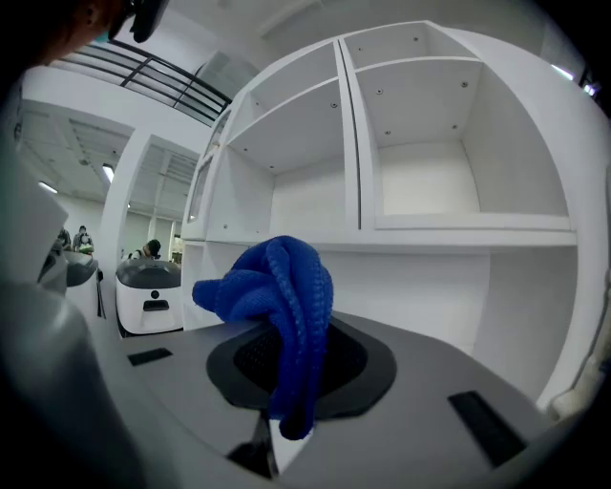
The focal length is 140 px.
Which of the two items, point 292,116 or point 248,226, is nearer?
point 292,116

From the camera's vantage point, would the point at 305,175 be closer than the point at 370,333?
No

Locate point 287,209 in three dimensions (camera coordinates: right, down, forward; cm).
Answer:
(-6.6, -11.7, 53.4)

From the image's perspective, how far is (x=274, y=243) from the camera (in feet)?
0.320

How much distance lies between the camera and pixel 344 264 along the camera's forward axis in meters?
0.384

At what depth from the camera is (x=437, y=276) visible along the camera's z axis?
0.827 feet

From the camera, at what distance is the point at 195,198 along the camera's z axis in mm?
483

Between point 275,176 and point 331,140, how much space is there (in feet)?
0.985

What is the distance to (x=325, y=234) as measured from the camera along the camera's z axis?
16.9cm

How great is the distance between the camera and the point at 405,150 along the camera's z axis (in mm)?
327

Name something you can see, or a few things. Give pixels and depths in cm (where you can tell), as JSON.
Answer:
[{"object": "shelf", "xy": [458, 226]}, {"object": "cloth", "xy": [279, 305], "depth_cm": 7.5}]

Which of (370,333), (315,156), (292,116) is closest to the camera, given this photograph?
(370,333)

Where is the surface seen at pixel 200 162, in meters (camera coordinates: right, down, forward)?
(-0.451, -0.336, 0.497)

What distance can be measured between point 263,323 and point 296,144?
0.471 metres

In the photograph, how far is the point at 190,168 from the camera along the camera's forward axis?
1741 millimetres

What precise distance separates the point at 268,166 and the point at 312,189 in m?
0.206

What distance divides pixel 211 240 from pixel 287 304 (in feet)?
1.242

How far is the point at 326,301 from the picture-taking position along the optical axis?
7.8 centimetres
